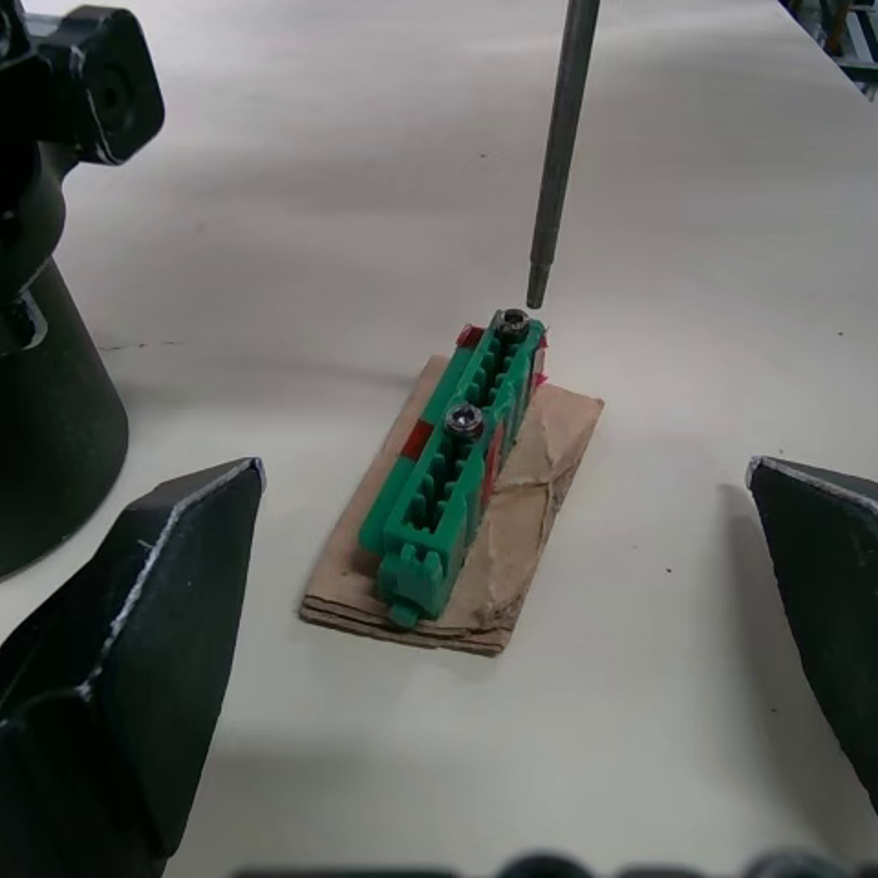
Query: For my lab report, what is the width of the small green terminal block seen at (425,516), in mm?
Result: Probably around 13 millimetres.
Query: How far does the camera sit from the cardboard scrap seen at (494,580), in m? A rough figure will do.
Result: Around 0.10 metres.
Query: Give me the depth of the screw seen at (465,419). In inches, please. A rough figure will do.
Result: 4 inches or so.
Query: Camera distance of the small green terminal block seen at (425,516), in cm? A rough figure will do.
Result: Close to 9 centimetres.
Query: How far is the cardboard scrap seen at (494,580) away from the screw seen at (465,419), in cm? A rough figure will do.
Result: Best guess: 2 centimetres.
